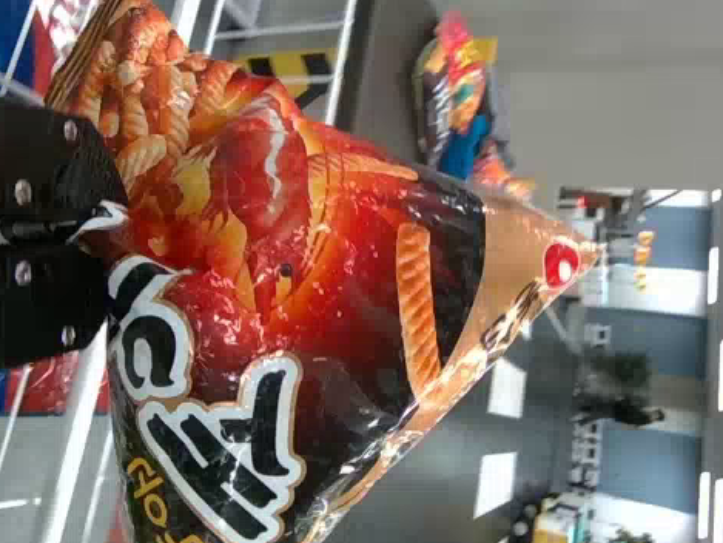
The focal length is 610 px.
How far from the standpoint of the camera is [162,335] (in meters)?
0.12

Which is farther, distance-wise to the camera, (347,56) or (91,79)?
(347,56)

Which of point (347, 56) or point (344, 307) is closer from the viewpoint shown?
point (344, 307)

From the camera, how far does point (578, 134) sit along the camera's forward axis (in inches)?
61.66

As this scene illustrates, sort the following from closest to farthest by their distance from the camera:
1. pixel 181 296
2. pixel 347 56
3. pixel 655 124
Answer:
pixel 181 296 < pixel 347 56 < pixel 655 124

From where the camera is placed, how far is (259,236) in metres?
0.12

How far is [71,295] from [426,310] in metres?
0.08

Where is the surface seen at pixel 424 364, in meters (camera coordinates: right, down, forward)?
(0.012, 0.019, 0.124)

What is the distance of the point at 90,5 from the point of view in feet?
0.86

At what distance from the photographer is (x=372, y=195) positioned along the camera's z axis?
0.12 meters

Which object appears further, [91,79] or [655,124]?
[655,124]

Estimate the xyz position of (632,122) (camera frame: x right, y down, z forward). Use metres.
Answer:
(0.658, -0.364, 1.482)

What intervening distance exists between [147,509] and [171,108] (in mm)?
90

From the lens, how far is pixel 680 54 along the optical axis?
1258 millimetres

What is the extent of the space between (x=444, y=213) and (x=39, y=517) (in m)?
0.24

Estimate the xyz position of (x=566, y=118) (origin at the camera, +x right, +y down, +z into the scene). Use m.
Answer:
(0.509, -0.384, 1.512)

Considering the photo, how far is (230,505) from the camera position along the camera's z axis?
12.2 cm

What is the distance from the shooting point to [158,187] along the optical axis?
0.14 metres

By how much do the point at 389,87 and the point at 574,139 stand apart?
76.7cm

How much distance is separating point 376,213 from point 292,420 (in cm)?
4.5

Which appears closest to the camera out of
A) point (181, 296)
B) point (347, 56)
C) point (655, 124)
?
point (181, 296)

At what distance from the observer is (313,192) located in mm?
124
